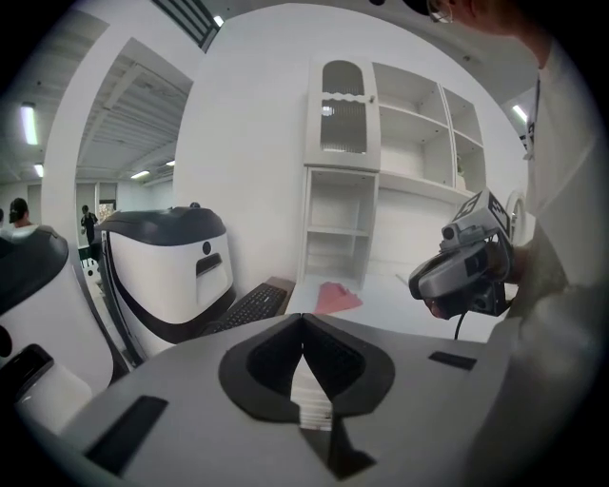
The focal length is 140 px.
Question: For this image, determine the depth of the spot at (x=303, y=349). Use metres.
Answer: Around 0.099 m

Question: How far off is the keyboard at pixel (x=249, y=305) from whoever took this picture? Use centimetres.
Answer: Around 49.8 cm

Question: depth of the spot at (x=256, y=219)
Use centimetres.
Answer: Around 78.5 cm

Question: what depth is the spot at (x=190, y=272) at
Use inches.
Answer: Around 16.5 in

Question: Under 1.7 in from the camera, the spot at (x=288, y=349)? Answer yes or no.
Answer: No

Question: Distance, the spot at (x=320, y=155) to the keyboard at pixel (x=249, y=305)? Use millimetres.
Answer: Around 640 mm

